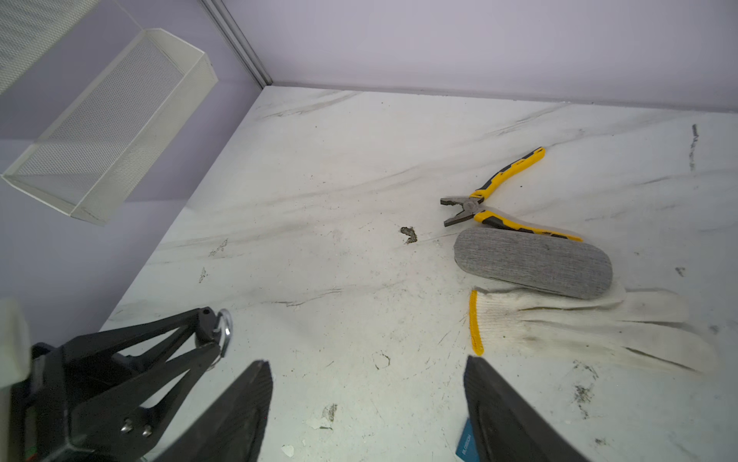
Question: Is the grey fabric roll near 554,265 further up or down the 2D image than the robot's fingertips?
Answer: Up

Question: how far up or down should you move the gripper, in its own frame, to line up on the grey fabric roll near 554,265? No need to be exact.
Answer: Down by 0.08 meters

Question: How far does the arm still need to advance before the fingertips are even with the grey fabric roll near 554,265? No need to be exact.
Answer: 0.17 meters

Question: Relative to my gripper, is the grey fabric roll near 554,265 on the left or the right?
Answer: Right

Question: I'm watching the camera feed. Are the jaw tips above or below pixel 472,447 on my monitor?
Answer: Above

